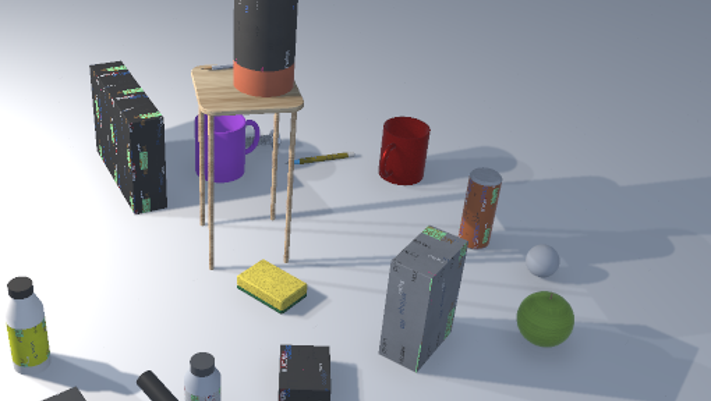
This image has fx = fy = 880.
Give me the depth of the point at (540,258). About 1.39 m from the camera.
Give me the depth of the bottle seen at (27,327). About 1.11 m from the camera.
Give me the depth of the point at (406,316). About 1.18 m from the camera.
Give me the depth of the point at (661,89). About 2.07 m from the camera.
